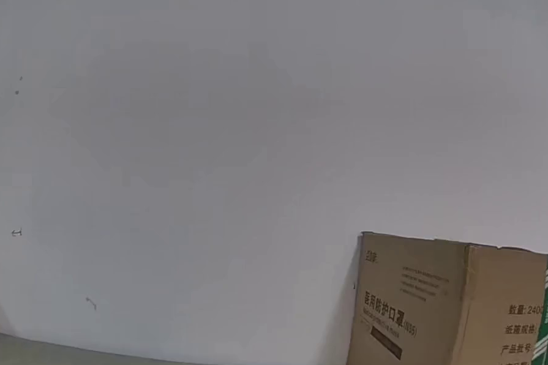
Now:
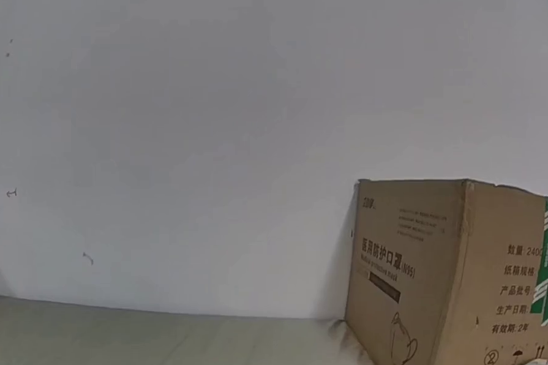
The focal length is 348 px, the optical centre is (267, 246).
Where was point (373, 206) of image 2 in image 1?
[376, 260]
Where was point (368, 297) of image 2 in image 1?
[370, 351]
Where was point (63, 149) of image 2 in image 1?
[70, 193]
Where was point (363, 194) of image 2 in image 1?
[366, 247]
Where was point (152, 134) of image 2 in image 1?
[159, 182]
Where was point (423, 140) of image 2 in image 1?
[426, 191]
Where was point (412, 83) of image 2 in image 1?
[416, 134]
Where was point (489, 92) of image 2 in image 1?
[492, 140]
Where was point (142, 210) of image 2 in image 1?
[146, 258]
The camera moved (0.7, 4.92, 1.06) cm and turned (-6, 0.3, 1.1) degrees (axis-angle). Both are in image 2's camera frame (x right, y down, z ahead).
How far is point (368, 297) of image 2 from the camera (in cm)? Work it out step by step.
Same point in image 1: (370, 351)
Lens distortion: too large to triangulate
Depth by eye ~ 101.3 cm
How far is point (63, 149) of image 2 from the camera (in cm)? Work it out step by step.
Same point in image 1: (70, 193)
Lens distortion: too large to triangulate
Depth by eye ~ 105.8 cm
